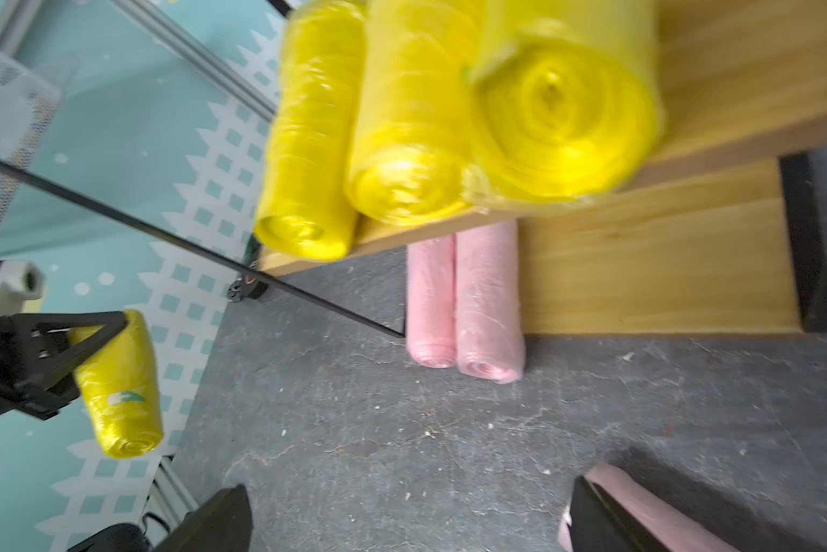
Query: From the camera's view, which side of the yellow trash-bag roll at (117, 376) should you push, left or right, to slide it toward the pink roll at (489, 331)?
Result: Left
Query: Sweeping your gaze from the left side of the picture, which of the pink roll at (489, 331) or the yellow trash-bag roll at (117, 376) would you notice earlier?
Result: The yellow trash-bag roll
